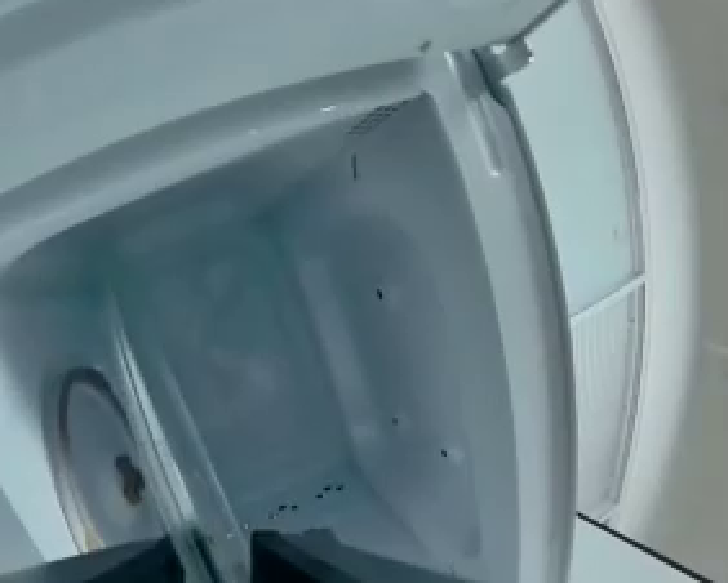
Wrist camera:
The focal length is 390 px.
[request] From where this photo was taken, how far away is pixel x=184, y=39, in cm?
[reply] Roughly 6 cm.
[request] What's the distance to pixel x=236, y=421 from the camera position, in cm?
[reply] Roughly 34 cm.
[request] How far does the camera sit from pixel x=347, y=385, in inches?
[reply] Roughly 14 in.
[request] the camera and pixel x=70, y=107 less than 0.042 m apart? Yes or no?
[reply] No.
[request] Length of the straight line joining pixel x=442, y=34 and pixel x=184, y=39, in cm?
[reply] Roughly 7 cm.
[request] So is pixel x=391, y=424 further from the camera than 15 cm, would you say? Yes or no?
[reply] Yes.
